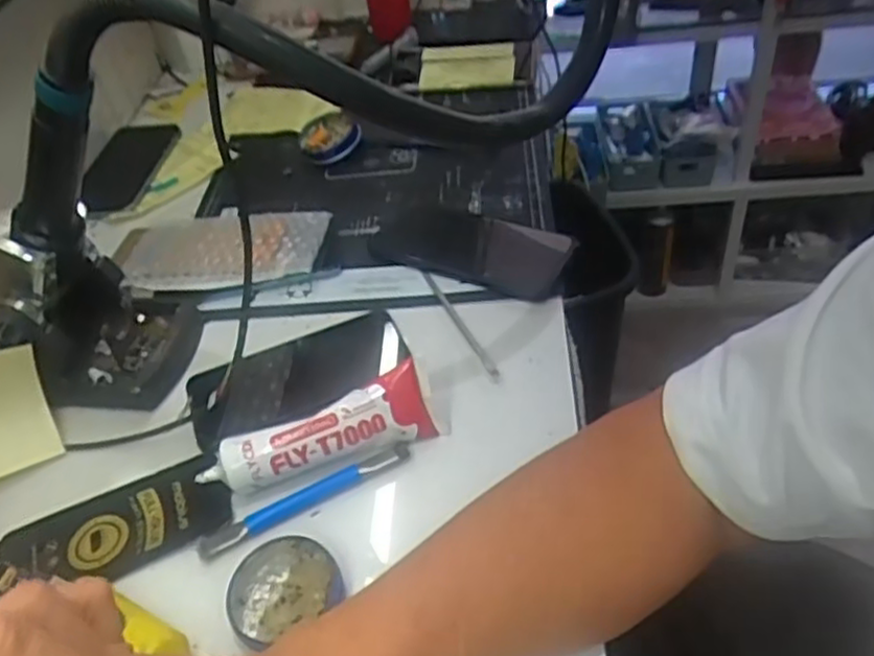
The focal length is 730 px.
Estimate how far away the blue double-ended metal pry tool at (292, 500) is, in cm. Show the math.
Edge pixels: (198, 553), (408, 445)
Actual span across the view ≈ 14.7 cm
Span in pixels = sqrt((408 - 198)^2 + (553 - 445)^2) = 236 px
Depth = focal length * actual span / span in pixels = 730 * 14.7 / 236 = 45.5 cm
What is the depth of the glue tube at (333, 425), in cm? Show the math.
Edge pixels: (195, 478), (426, 396)
Actual span across the view ≈ 15.5 cm
Span in pixels = sqrt((426 - 195)^2 + (478 - 396)^2) = 245 px
Depth = focal length * actual span / span in pixels = 730 * 15.5 / 245 = 46.2 cm
